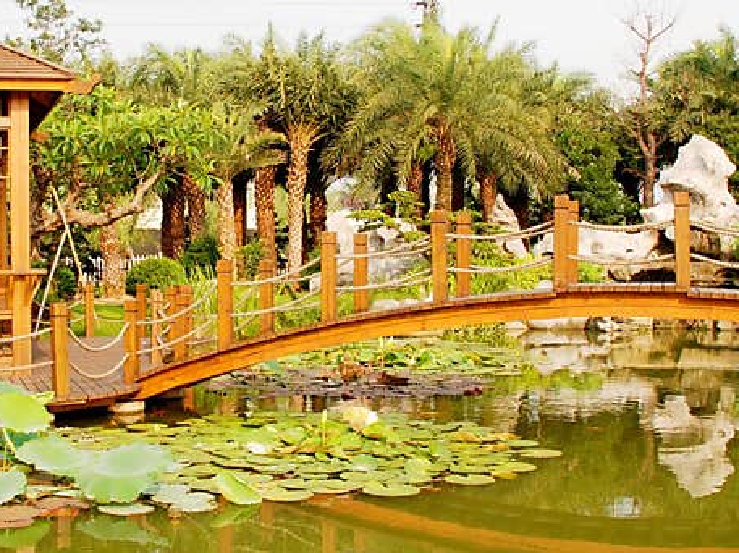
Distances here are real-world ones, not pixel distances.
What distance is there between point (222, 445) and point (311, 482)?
4.31 ft

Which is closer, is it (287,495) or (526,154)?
(287,495)

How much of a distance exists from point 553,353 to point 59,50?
12.3 meters

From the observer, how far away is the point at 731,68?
24.6m

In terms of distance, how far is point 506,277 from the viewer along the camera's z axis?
18716mm

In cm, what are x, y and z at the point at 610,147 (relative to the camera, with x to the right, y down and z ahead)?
(464, -247, 2427)

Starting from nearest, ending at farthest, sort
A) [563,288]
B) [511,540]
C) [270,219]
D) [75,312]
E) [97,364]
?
[511,540]
[563,288]
[97,364]
[75,312]
[270,219]

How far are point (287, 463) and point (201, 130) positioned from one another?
8.27 meters

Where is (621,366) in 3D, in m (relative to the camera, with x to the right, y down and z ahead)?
(3.15, 1.13, 15.58)

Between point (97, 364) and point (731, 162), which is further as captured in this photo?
point (731, 162)

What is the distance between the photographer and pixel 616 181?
83.8 ft

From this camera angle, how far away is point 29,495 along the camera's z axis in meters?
7.04

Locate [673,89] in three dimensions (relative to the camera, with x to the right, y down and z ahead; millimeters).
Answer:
(5978, -3675, 24954)

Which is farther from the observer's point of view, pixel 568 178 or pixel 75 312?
pixel 568 178

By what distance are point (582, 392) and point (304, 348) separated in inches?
148

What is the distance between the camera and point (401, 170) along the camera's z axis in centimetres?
2068

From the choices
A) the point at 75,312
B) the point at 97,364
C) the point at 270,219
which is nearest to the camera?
the point at 97,364

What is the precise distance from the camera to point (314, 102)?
2173 centimetres

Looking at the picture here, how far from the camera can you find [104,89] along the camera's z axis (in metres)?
16.6

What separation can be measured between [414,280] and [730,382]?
490 centimetres

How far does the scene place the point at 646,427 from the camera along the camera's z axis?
416 inches

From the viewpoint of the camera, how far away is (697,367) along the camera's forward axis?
50.6 ft

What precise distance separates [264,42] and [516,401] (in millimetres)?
11971
